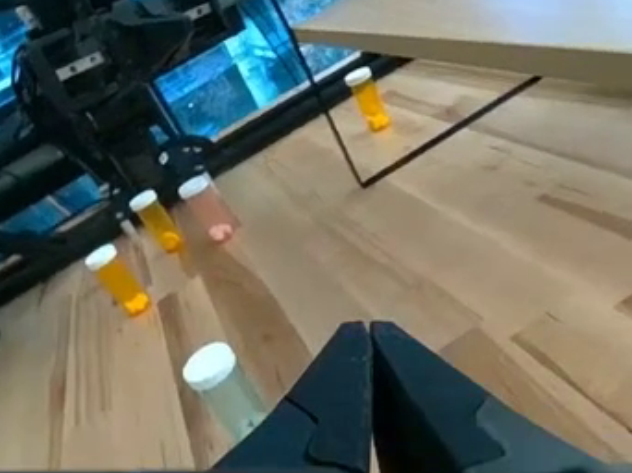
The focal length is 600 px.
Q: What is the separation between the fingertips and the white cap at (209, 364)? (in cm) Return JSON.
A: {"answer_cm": 20.0}
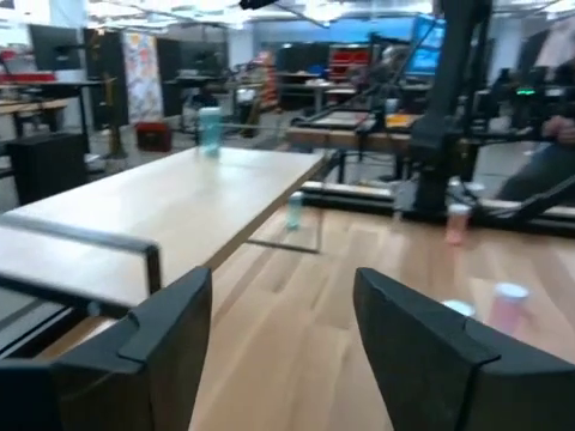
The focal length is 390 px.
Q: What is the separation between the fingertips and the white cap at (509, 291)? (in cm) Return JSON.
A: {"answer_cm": 33.9}
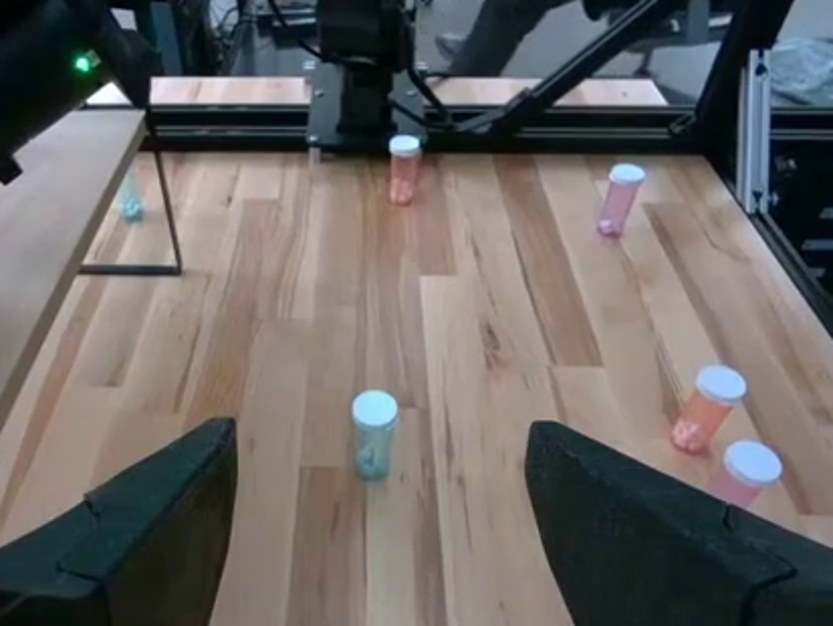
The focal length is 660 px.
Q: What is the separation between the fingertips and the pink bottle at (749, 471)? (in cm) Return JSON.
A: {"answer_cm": 31.9}
